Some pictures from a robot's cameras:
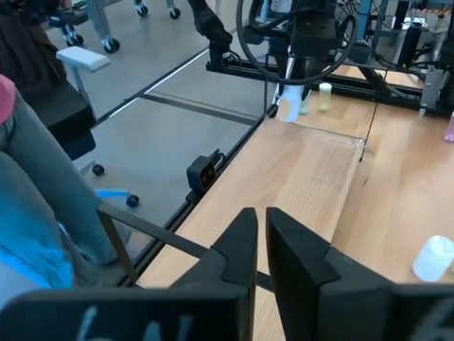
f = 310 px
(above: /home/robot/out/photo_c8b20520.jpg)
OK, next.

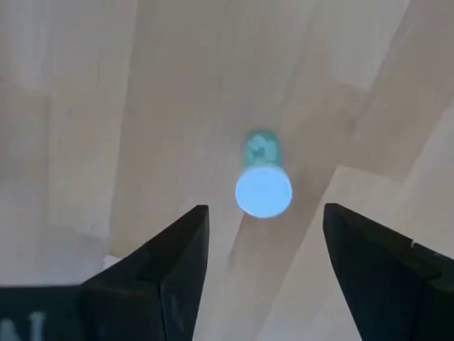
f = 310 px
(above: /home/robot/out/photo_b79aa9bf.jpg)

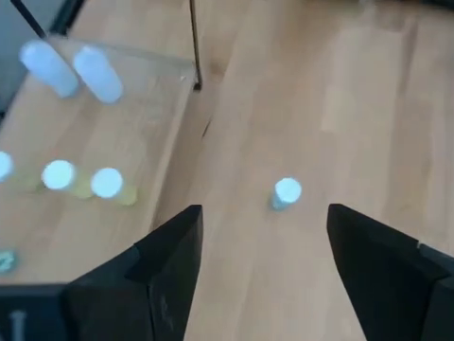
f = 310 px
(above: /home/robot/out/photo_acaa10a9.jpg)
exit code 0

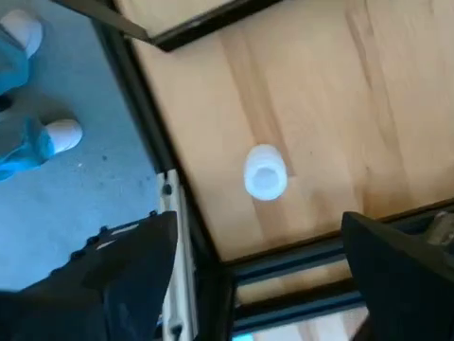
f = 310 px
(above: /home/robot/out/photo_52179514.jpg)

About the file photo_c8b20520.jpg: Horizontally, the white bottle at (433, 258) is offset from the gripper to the right.
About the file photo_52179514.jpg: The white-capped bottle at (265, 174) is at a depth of 0.220 metres.
